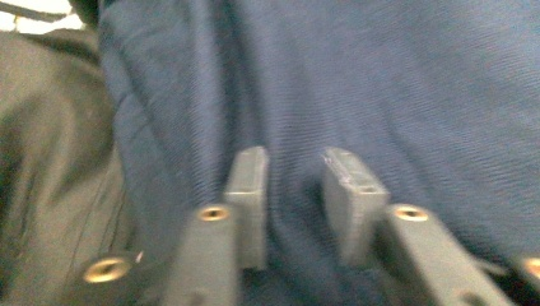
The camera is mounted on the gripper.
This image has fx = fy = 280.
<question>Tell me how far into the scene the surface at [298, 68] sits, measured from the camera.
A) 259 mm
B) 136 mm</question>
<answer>B</answer>
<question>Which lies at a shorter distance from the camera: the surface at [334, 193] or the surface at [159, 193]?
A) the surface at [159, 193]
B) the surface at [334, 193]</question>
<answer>B</answer>
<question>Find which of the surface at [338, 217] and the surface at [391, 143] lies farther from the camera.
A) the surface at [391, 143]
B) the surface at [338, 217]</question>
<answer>A</answer>
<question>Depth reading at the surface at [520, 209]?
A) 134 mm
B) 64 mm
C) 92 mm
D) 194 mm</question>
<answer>C</answer>
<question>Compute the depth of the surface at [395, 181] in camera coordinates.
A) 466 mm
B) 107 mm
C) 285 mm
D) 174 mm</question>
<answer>B</answer>
